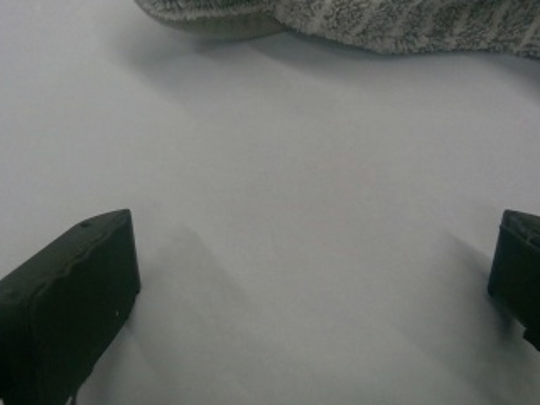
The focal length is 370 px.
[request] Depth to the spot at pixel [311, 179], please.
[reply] 11.7 cm
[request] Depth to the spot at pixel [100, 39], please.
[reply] 14.1 cm
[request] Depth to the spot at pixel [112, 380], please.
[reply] 8.6 cm
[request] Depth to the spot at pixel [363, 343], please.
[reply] 9.4 cm
